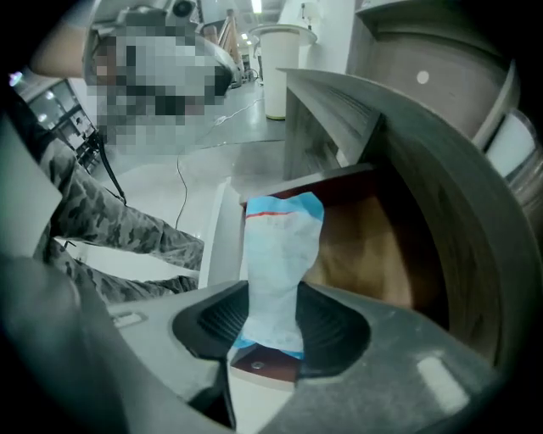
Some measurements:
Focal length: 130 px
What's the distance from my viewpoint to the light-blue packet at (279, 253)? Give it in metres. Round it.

0.10

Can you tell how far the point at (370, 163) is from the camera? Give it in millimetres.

108

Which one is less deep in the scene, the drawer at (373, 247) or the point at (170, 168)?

drawer at (373, 247)

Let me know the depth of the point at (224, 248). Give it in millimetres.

128

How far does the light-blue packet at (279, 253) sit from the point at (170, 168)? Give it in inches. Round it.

50

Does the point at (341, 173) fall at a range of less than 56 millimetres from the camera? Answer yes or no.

No

